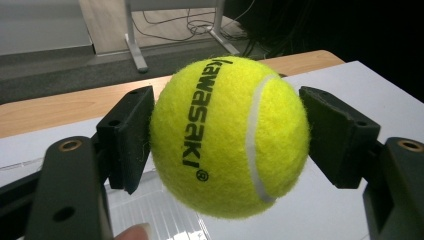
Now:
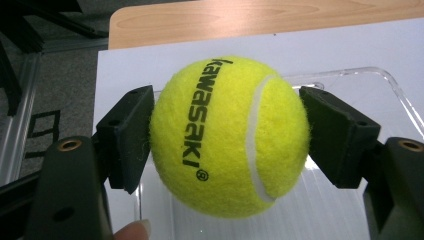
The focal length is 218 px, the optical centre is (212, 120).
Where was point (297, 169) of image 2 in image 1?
on the gripper
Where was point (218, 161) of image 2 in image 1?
moved
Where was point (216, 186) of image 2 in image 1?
moved
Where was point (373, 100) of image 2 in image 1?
hidden
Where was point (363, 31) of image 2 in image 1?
hidden
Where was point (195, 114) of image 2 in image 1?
moved
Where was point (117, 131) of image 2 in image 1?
on the gripper
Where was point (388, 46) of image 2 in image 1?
hidden
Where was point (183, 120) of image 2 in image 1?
moved
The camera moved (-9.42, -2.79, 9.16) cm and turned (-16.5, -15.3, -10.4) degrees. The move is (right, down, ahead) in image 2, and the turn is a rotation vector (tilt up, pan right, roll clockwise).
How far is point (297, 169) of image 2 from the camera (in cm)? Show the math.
Match in image 1: it moves with the camera, so can't triangulate
Depth ≈ 8.8 cm
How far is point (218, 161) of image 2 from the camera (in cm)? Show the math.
Match in image 1: it moved, so can't triangulate
Depth ≈ 7.8 cm
